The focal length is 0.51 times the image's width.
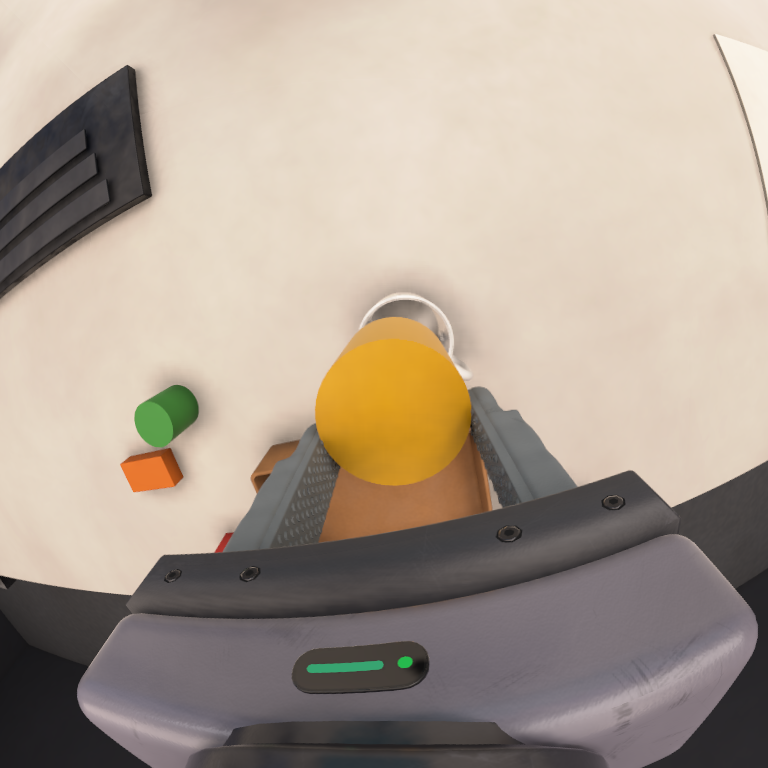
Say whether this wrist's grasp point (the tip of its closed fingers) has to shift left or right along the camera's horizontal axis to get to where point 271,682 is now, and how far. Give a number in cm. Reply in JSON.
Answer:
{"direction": "left", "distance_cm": 2.4}

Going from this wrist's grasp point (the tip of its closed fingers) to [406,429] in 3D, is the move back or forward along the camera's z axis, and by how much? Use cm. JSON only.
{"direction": "back", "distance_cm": 2.1}

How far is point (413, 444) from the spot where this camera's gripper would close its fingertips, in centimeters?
2.1

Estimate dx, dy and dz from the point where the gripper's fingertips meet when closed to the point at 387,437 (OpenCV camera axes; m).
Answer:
(-0.006, 0.001, -0.020)

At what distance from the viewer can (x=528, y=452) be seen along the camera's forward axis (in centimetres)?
10.8

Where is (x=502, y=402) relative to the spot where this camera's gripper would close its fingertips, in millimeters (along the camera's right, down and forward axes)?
(138, 1, 279)

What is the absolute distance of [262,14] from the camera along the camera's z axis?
32.5cm

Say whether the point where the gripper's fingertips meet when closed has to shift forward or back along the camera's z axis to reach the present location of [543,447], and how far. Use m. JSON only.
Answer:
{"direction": "back", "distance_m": 0.076}

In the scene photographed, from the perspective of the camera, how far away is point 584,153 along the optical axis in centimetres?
37.0

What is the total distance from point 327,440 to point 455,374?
0.201ft

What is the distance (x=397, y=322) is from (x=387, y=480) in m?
0.083

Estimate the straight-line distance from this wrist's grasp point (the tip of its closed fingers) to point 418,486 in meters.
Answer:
0.332

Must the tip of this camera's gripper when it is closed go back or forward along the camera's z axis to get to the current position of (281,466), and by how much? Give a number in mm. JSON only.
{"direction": "back", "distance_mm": 41}

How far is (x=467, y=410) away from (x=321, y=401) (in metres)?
0.061

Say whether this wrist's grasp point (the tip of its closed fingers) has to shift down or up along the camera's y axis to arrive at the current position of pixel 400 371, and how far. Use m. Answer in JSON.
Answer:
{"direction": "up", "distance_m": 0.026}

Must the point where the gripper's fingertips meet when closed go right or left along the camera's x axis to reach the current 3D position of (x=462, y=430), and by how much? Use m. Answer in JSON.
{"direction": "right", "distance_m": 0.025}

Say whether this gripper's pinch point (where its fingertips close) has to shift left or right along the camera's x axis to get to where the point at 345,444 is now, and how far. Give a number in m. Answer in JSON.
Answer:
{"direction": "left", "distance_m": 0.025}

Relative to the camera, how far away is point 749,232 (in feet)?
1.223

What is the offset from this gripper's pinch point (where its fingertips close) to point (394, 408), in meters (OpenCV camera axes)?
(-0.004, -0.011, -0.024)

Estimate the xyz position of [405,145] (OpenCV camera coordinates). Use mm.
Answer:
(24, -268, 381)
